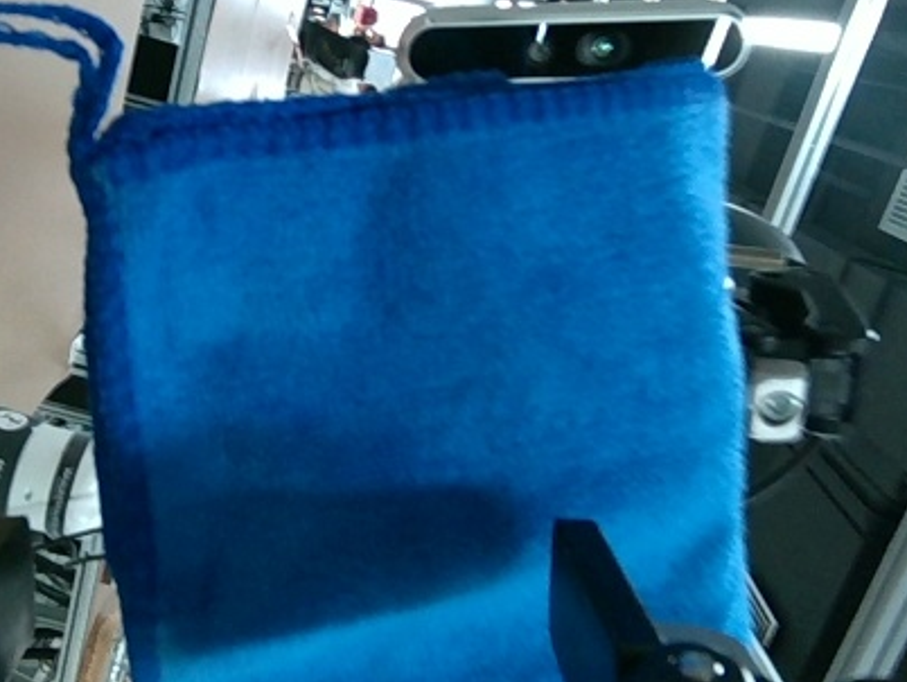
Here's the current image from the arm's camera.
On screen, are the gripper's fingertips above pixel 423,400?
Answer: no
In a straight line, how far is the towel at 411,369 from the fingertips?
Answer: 4.8 centimetres
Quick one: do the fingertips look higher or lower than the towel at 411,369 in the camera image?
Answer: lower
